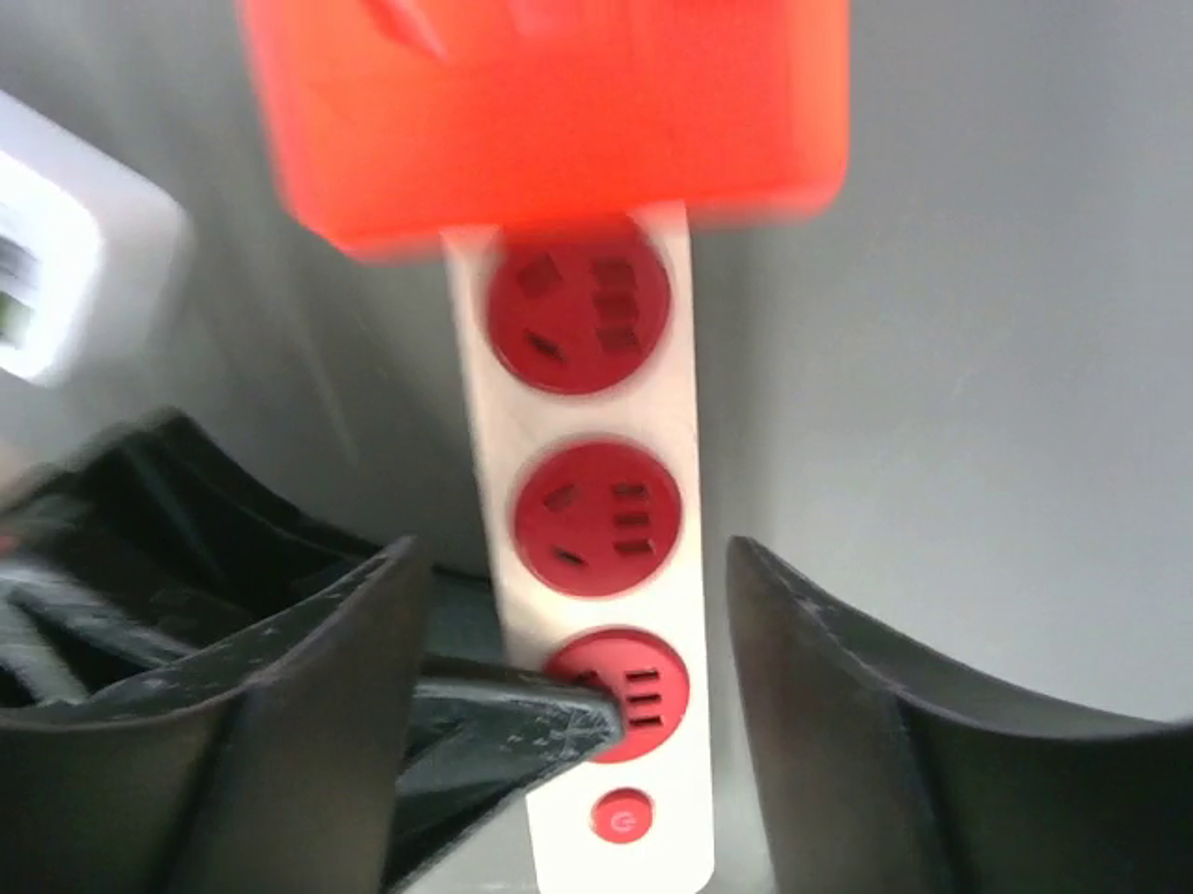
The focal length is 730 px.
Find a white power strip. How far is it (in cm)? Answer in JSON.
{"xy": [660, 809], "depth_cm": 18.3}
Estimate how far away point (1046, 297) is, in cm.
16.5
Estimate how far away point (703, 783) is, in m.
0.182
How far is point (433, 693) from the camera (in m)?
0.151
